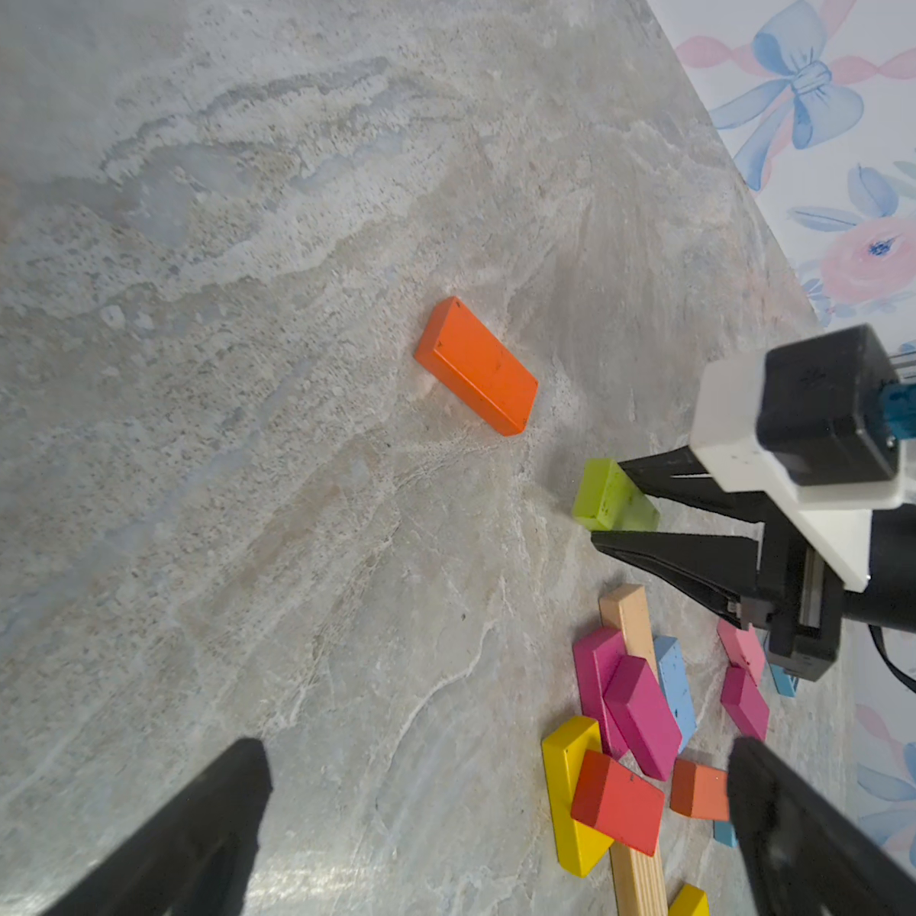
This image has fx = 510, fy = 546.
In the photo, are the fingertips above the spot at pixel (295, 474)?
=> No
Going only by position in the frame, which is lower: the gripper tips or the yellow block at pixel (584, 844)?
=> The yellow block at pixel (584, 844)
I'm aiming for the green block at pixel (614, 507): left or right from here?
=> Right
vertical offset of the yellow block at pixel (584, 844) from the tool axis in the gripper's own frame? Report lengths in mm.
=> Down 177 mm
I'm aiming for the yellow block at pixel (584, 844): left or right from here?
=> Right
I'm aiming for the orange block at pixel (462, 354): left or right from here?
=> Left
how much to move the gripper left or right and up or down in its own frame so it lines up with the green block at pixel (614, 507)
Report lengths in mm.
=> Right 56 mm and down 41 mm
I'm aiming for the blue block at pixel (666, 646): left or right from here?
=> Right
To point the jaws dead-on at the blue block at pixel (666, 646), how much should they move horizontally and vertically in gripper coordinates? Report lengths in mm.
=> Right 107 mm and down 157 mm
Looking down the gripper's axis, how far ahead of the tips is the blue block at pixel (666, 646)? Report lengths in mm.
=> 182 mm
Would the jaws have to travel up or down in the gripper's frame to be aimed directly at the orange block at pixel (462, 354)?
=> Up
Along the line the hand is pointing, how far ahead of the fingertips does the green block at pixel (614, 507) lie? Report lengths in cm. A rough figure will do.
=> 15 cm
